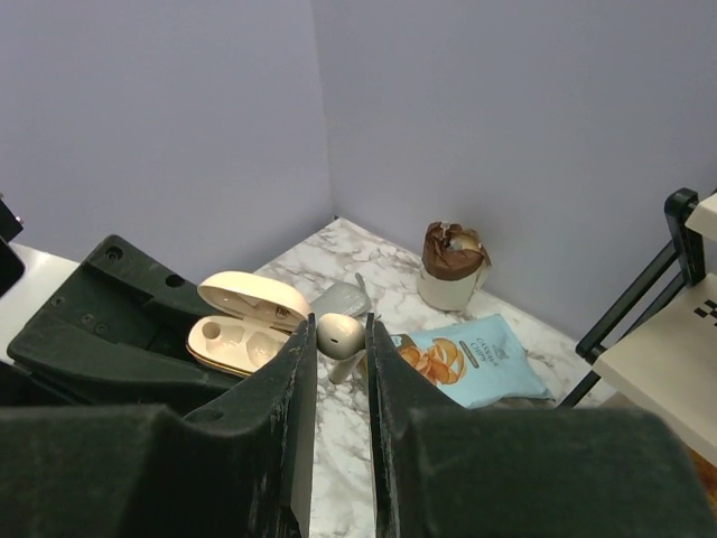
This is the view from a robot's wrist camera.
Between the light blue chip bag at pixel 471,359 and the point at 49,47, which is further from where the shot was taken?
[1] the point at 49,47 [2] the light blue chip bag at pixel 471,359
2
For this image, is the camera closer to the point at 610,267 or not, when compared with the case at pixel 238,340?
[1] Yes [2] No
2
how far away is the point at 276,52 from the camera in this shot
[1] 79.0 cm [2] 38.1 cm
1
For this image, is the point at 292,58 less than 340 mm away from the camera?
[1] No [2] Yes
1
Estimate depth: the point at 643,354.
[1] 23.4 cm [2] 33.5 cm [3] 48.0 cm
3
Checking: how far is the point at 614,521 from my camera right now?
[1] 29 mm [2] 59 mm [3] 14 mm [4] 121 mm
1
